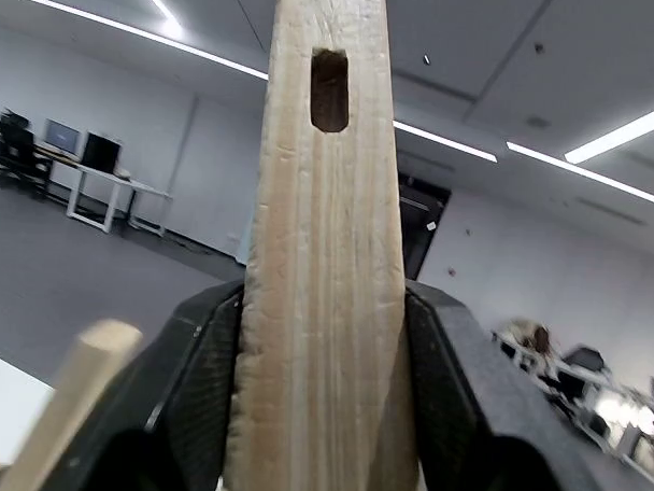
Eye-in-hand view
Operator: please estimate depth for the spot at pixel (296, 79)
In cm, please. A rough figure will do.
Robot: 10 centimeters.
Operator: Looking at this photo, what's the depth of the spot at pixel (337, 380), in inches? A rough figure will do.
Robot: Depth: 3 inches.
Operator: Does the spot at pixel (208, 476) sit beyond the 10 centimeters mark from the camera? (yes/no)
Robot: No
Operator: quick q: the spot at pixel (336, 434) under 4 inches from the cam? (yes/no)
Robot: Yes
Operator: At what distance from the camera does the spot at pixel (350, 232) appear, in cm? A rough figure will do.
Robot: 9 centimeters.
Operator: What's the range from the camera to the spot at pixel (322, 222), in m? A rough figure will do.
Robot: I'd estimate 0.09 meters.
